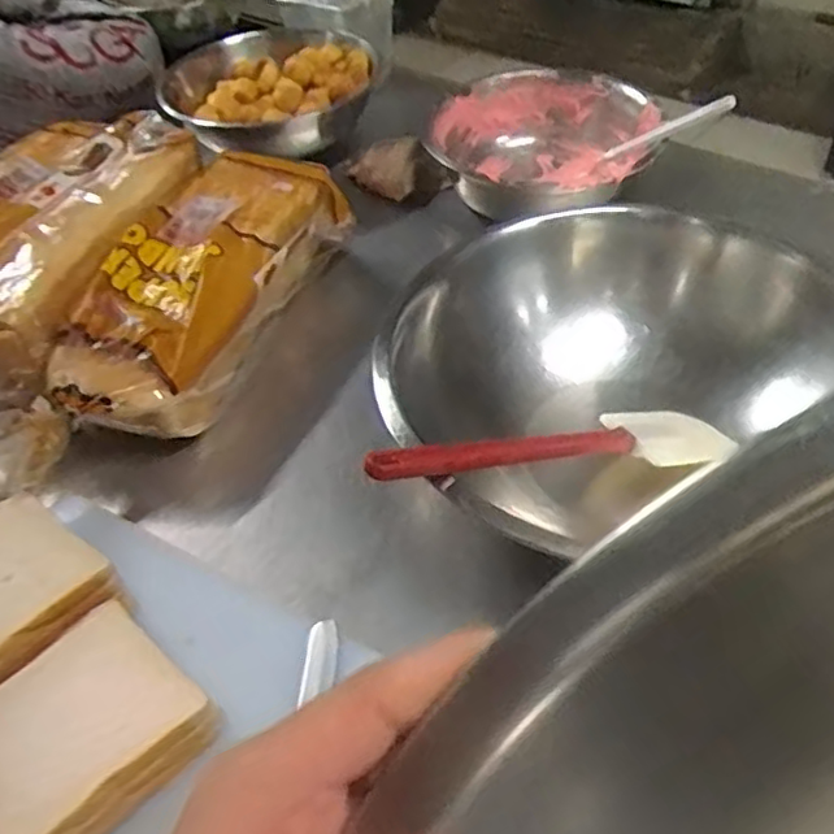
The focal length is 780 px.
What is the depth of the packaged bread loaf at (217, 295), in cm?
79.2
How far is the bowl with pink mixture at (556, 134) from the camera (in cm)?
98.3
